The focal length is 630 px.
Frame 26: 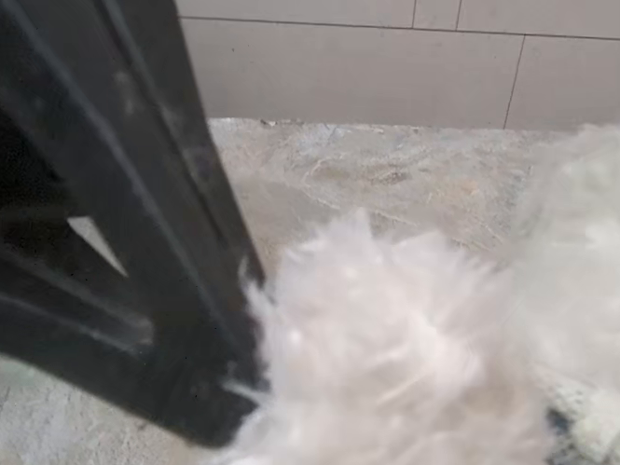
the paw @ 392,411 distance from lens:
6.8 centimeters.
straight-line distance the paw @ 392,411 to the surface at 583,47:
58.5 centimeters.
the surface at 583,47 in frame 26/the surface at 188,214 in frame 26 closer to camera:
The surface at 188,214 in frame 26.
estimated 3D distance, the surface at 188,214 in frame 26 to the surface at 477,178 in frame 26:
42.8 centimeters.
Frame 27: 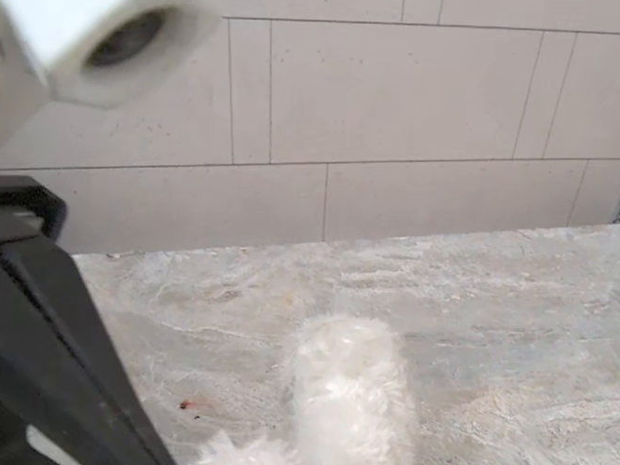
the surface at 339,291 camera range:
56.6 centimeters.
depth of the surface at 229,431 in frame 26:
7.5 centimeters.
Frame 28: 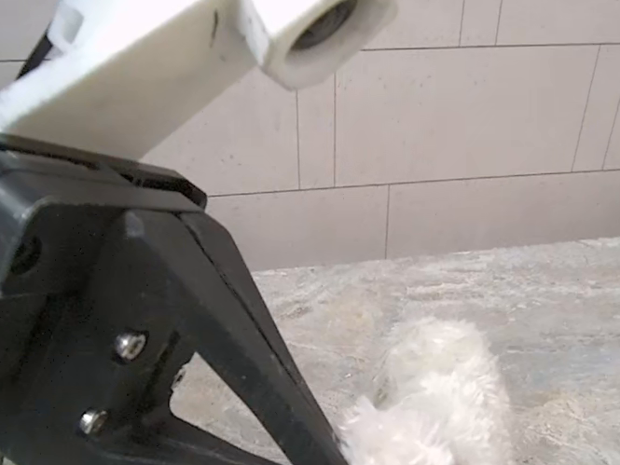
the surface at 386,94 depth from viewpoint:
66.6 centimeters.
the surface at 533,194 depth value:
73.0 centimeters.
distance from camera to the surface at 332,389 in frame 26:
6.8 centimeters.
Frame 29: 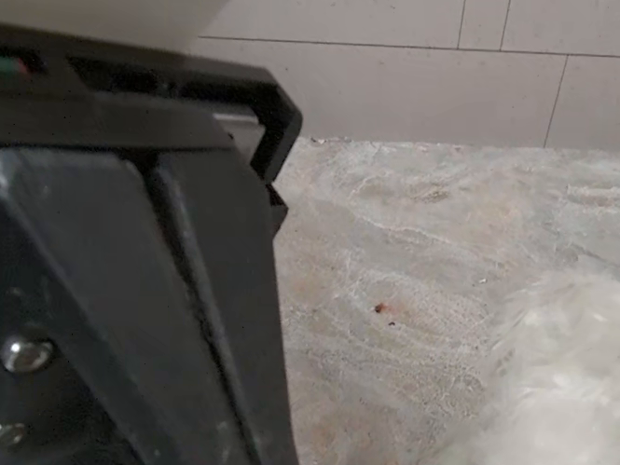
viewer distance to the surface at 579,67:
59.5 centimeters.
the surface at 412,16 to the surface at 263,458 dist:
54.2 centimeters.
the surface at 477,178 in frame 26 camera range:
48.0 centimeters.
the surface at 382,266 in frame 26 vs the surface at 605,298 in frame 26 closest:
The surface at 382,266 in frame 26.
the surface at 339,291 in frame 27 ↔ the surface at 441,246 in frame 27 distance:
13.7 centimeters.
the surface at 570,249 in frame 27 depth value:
65.8 centimeters.
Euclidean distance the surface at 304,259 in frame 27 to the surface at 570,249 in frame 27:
28.3 centimeters.
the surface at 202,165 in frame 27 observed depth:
66.0 centimeters.
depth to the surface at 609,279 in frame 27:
61.2 centimeters.
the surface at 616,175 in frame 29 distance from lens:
52.1 centimeters.
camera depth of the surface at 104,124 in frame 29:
10.1 centimeters.
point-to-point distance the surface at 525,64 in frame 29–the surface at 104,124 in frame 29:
55.7 centimeters.
